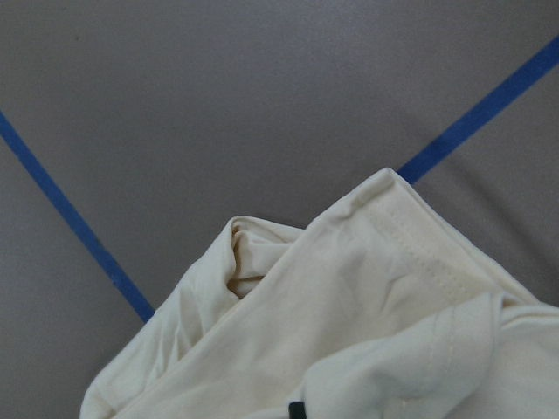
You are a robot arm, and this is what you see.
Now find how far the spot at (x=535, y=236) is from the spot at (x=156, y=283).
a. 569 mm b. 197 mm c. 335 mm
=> b.
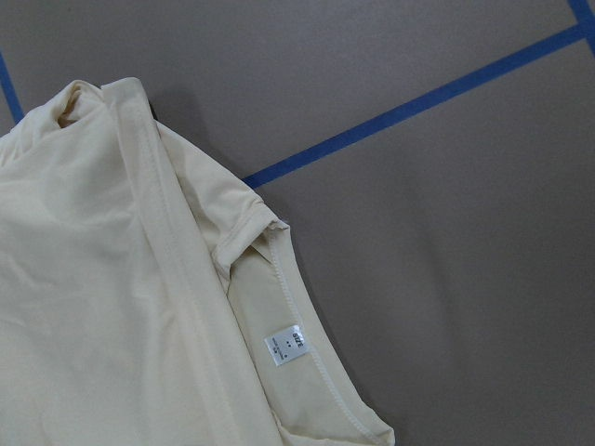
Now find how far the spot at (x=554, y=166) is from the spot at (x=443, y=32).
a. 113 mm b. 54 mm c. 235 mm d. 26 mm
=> a.
